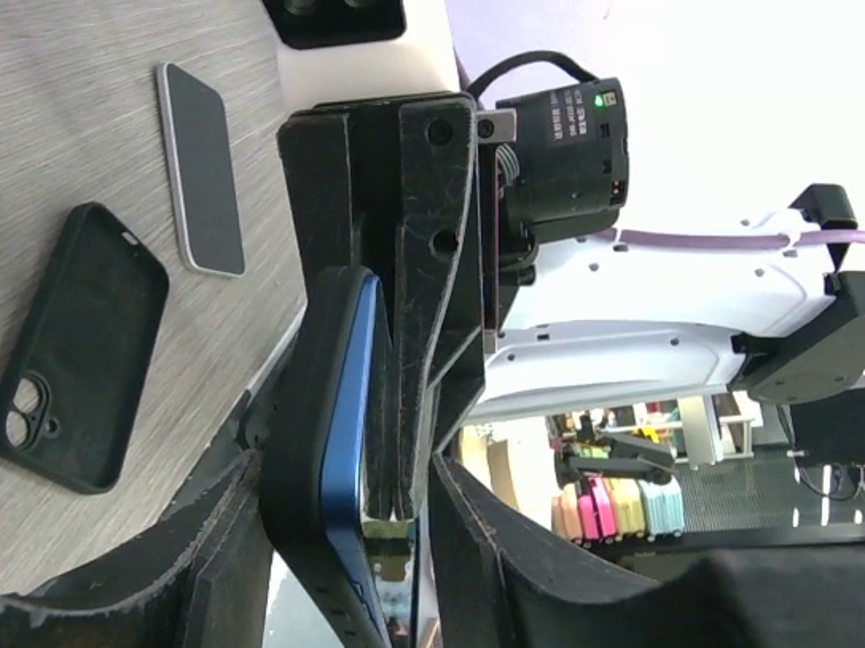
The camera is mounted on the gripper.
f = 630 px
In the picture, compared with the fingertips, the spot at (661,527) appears lower.
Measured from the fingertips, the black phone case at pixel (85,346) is 23.3 centimetres away.
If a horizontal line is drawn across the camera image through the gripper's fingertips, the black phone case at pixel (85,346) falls above it.
